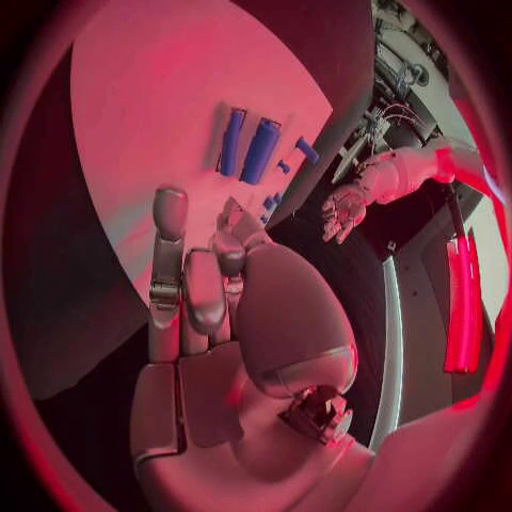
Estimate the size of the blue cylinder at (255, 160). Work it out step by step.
Actual span ≈ 6.4 cm
Endpoints: (246, 181), (272, 123)
Apparent span = √((272 − 246)² + (181 − 123)²) = 64 px
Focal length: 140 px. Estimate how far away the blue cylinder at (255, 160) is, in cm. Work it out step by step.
Distance = focal length × actual span ÷ apparent span = 140 × 6.4 ÷ 64 = 14.0 cm
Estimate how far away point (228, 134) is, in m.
0.12
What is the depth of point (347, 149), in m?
1.13
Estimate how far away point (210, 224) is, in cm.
22.3
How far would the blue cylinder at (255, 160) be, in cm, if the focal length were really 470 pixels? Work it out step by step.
Distance = focal length × actual span ÷ apparent span = 470 × 6.4 ÷ 64 = 47.0 cm
